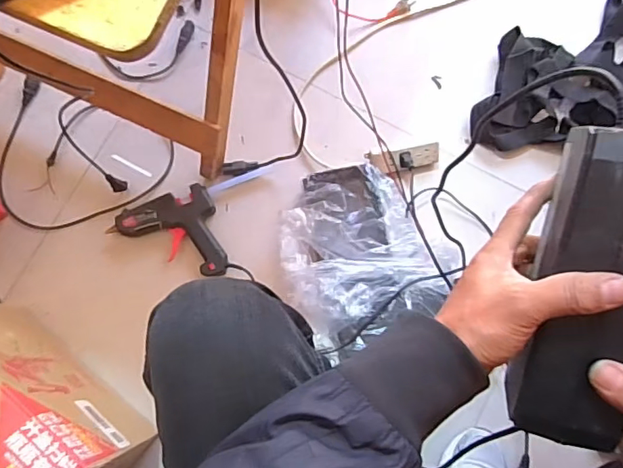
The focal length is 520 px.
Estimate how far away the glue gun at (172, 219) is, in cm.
89.5
